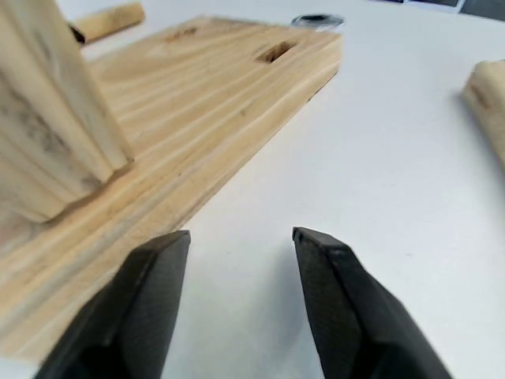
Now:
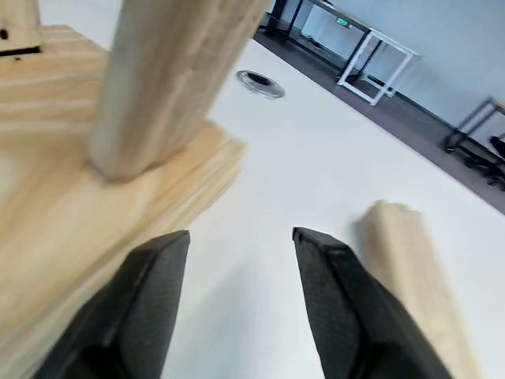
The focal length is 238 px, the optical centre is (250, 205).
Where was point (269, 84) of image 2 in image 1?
[325, 17]
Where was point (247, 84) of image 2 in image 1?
[304, 29]
